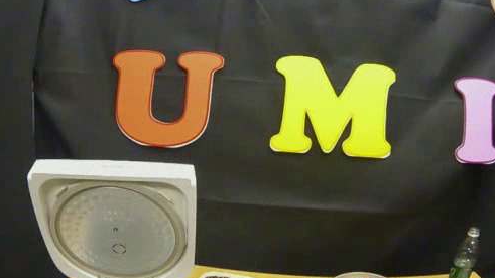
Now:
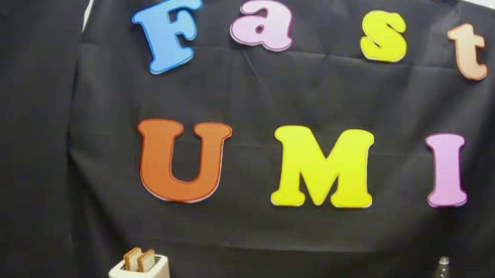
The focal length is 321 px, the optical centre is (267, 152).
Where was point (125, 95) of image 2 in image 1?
[100, 27]
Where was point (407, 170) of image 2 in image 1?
[433, 117]
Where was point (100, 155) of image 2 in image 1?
[70, 95]
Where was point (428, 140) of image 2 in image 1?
[458, 84]
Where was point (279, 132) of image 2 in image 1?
[282, 64]
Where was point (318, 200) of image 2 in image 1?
[326, 147]
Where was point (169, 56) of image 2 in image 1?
out of view
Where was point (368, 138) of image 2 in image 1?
[388, 75]
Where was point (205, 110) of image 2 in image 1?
[192, 38]
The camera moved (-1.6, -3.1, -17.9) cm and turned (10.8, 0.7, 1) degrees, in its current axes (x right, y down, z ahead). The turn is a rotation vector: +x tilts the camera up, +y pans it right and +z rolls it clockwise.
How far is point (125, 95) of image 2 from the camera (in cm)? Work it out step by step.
Same point in image 1: (100, 27)
Lens distortion: too large to triangulate
Estimated depth ~ 104.1 cm
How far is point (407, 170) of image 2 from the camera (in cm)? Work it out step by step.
Same point in image 1: (433, 117)
Lens distortion: too large to triangulate
Estimated depth ~ 102.5 cm
